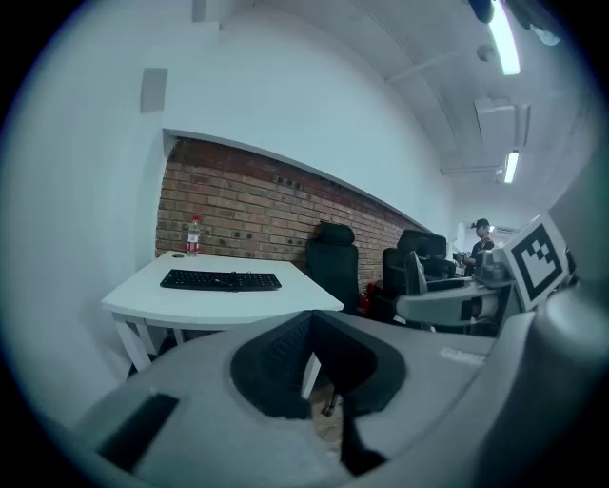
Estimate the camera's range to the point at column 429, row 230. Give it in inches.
around 78.8 inches
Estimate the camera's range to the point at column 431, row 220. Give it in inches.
around 78.0 inches
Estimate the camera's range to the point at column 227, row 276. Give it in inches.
around 20.5 inches
